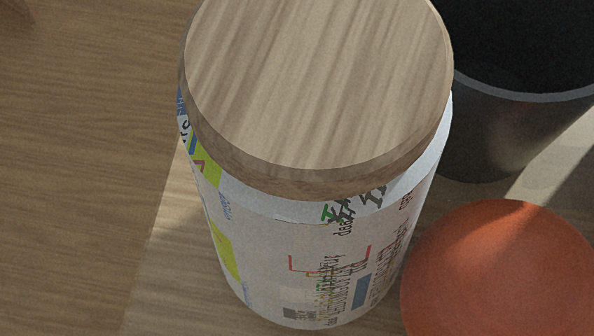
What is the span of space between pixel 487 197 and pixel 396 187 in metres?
0.132

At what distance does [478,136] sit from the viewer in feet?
0.840

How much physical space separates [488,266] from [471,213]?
22 millimetres

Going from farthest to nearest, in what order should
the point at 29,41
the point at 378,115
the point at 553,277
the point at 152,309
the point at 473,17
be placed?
the point at 29,41 → the point at 473,17 → the point at 152,309 → the point at 553,277 → the point at 378,115

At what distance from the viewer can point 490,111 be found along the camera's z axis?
0.769ft

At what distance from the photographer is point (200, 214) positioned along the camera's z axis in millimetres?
300

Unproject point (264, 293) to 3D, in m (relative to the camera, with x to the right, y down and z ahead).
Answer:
(-0.011, 0.041, 0.245)

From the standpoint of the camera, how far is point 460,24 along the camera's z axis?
308 millimetres

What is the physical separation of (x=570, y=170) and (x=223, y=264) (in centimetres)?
14.8

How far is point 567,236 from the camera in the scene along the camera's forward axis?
0.231m

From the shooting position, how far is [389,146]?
6.56 inches

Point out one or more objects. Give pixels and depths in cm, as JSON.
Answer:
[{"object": "ball", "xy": [499, 274], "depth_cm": 22.0}]

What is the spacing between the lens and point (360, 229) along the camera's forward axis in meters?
0.189

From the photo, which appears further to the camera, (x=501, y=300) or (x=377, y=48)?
(x=501, y=300)

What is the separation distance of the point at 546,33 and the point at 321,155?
0.549 feet

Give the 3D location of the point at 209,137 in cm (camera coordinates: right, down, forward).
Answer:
(-2.0, -0.7, 17.0)

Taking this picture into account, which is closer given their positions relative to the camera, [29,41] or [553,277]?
[553,277]

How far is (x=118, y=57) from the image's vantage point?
1.327 metres
